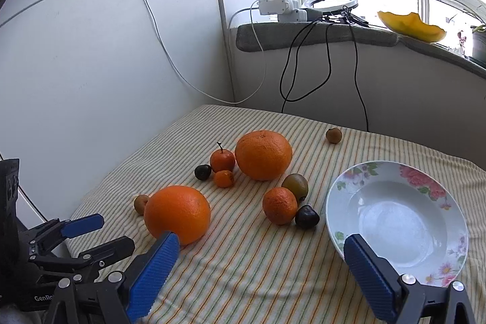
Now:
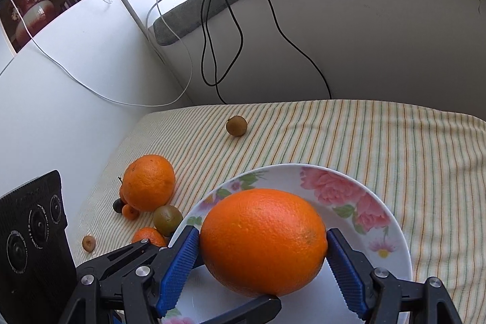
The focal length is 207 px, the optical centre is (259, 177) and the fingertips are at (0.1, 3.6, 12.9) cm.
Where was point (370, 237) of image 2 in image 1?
[438, 202]
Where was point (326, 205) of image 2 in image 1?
[413, 187]
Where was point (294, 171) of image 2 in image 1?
[396, 166]
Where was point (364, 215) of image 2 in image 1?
[434, 191]
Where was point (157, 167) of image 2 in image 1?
[282, 142]
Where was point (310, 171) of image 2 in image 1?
[405, 167]
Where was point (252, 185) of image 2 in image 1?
[374, 169]
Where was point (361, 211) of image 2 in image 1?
[432, 190]
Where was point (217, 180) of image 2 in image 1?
[326, 168]
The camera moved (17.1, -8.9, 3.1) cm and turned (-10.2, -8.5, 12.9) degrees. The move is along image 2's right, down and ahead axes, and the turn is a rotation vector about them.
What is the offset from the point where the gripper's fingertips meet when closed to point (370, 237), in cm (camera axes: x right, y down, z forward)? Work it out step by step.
In image 1: (438, 202)
Lens distortion: too large to triangulate
Depth ≈ 11.4 cm
Right of the camera ≈ 7.1 cm
Down from the camera ≈ 3.8 cm
Offset = (right, down, depth) - fingertips = (7.1, 3.8, 11.4) - (0.1, 3.6, 12.9) = (7.0, 0.2, -1.5) cm
Would closing now pinch that exact spot? no
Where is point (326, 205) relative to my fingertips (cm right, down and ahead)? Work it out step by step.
In image 1: (413, 187)
Lens distortion: too large to triangulate
Depth ≈ 14.2 cm
Right of the camera ≈ 4.8 cm
Down from the camera ≈ 2.0 cm
Offset = (right, down, depth) - fingertips = (4.8, 2.0, 14.2) - (0.1, 3.6, 12.9) = (4.7, -1.6, 1.3) cm
Would closing now pinch that exact spot? no
